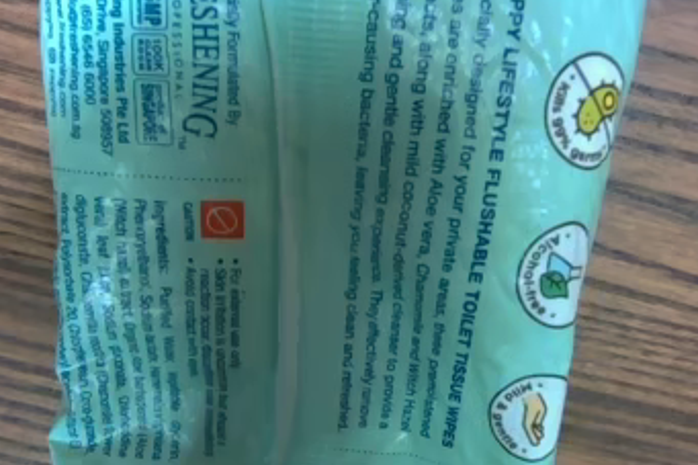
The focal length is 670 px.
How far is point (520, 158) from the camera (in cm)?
7.5
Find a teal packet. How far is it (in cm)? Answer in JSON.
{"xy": [332, 128], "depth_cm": 7.5}
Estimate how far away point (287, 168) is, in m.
0.077
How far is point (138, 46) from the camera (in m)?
0.072
